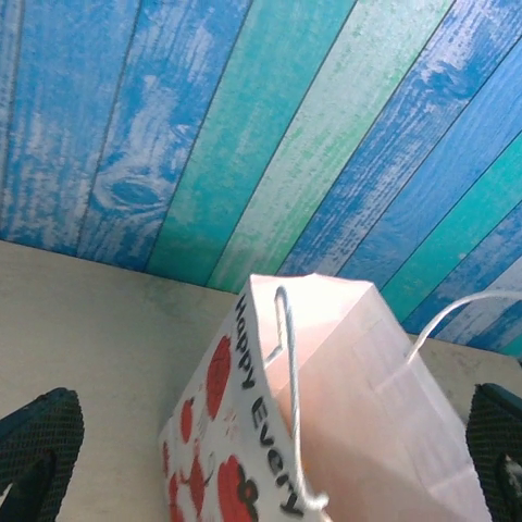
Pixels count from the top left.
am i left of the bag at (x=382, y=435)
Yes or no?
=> Yes.
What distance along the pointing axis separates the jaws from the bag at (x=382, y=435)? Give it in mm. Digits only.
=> 155
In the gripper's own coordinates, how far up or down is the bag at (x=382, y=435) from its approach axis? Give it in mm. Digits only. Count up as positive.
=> -189
